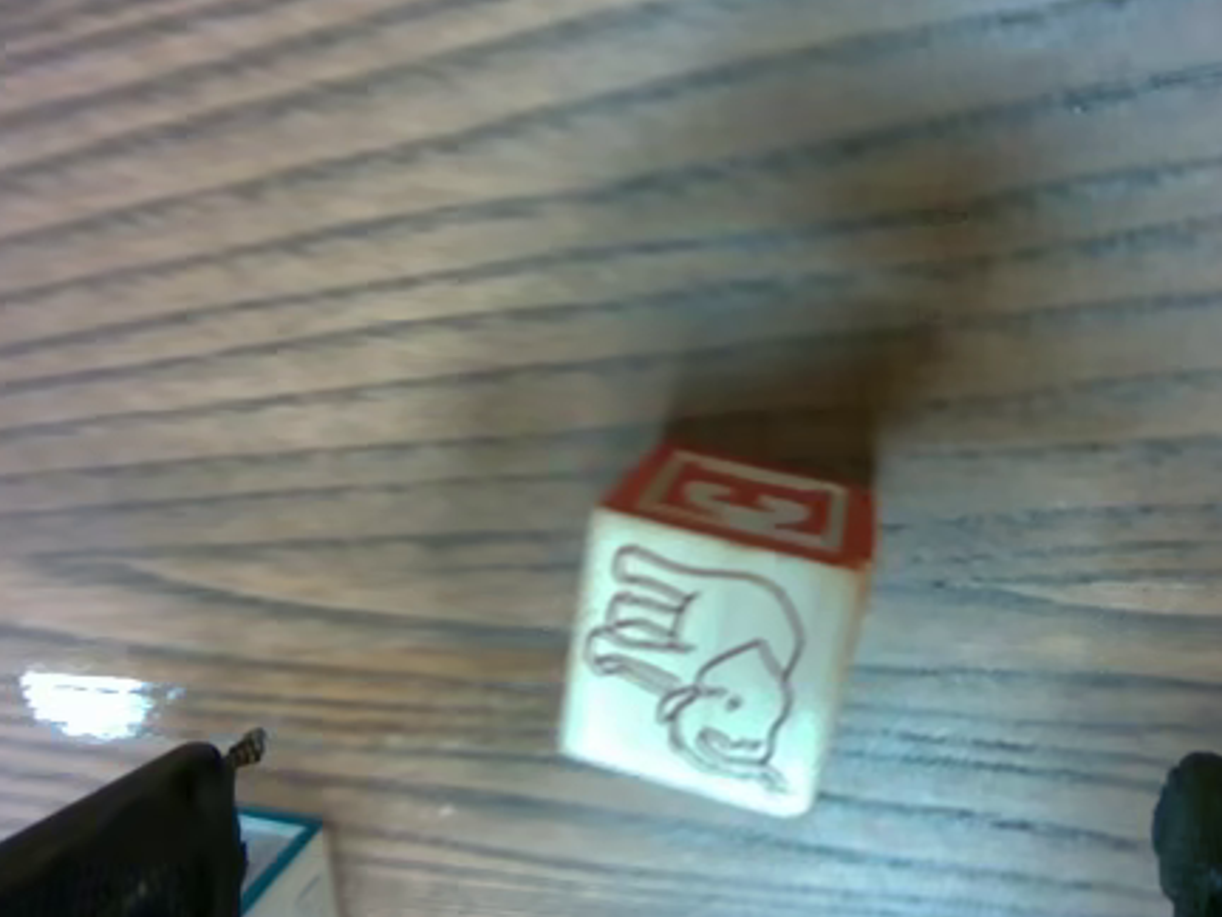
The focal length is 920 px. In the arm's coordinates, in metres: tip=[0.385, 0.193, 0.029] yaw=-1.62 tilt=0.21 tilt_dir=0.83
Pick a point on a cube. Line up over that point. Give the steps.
Cube: at (734, 541)
Where the gripper would land: (729, 765)
Error right in the image ≈ 0.000 m
Error up in the image ≈ 0.026 m
Image right, in the arm's axes = (cos(yaw), sin(yaw)) = (cos(-1.62), sin(-1.62)) = (-0.049, -0.999)
Image up, in the arm's axes = (-sin(yaw), cos(yaw)) = (0.999, -0.049)
Move = error right * image right + error up * image up = 0.000 * (-0.049, -0.999) + 0.026 * (0.999, -0.049) = (0.026, -0.001) m
Target = tip + move = (0.385, 0.193) + (0.026, -0.001) = (0.411, 0.192) m
Length of the move = sqrt(0.026^2 + (-0.001)^2) = 0.026 m
Already lined up (within 0.02 m)? 0.026 >= 0.02, so no
